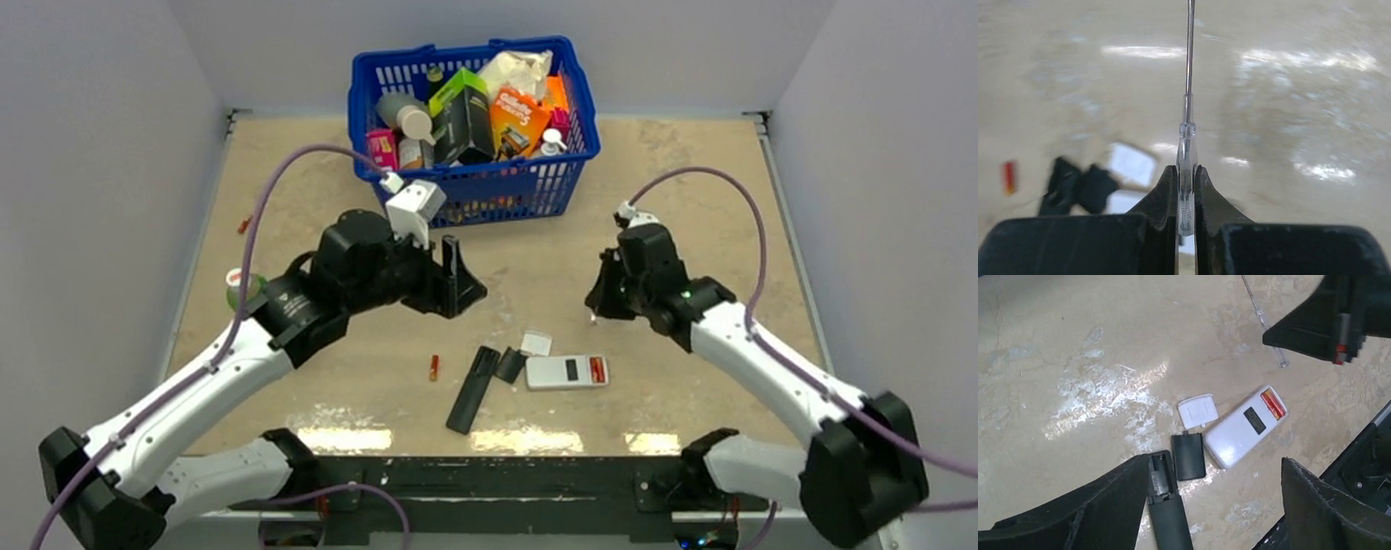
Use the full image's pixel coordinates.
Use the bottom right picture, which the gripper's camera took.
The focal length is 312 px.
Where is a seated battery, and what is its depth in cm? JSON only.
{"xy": [1271, 404], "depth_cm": 44.0}
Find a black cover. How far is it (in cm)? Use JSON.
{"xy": [1188, 456], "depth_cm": 37.9}
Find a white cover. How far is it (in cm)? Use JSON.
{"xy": [1197, 410], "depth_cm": 39.9}
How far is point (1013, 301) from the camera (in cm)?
32.6
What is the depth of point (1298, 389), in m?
0.48
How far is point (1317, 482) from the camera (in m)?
0.11
